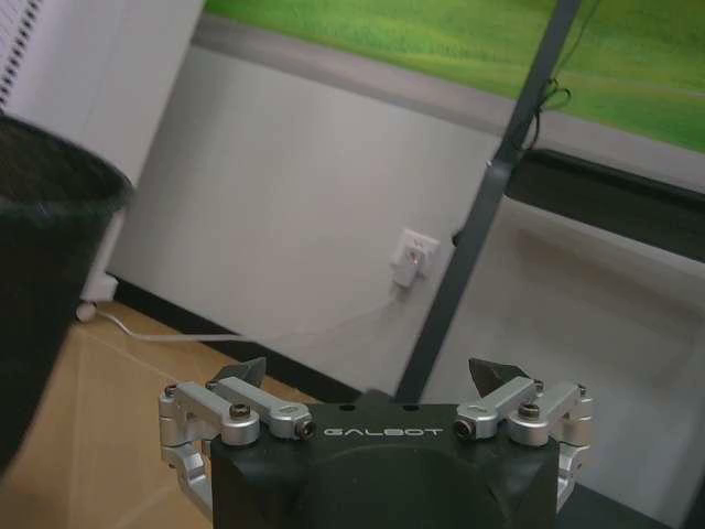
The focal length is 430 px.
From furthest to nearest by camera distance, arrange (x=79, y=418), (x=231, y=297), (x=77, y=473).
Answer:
(x=231, y=297) > (x=79, y=418) > (x=77, y=473)

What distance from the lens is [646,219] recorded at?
68.2 cm

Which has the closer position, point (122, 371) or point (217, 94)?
point (122, 371)

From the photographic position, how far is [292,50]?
1.03 m

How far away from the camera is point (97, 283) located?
880 mm

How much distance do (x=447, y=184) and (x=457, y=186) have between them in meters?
0.02

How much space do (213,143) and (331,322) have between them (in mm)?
534

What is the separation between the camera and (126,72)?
0.75 m

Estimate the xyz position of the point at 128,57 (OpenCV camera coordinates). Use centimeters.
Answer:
(-37.5, -36.3, 73.7)

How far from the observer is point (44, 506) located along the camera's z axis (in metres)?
0.43

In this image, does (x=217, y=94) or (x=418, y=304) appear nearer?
(x=418, y=304)

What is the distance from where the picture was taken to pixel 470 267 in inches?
26.18

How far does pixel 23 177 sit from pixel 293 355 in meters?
0.70

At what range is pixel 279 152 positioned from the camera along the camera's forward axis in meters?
1.03

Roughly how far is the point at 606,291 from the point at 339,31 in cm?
82.5

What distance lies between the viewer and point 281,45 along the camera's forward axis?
41.03 inches

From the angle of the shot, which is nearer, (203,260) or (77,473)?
(77,473)

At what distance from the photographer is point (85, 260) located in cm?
28.7

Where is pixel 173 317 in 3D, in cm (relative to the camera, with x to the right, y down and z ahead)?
(-43.1, 12.4, 107.6)

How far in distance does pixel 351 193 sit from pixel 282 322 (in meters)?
0.34

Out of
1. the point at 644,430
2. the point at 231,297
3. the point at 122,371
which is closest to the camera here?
the point at 122,371

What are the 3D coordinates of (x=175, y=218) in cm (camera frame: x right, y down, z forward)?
(-43.4, -12.7, 109.6)

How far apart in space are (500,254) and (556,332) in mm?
197
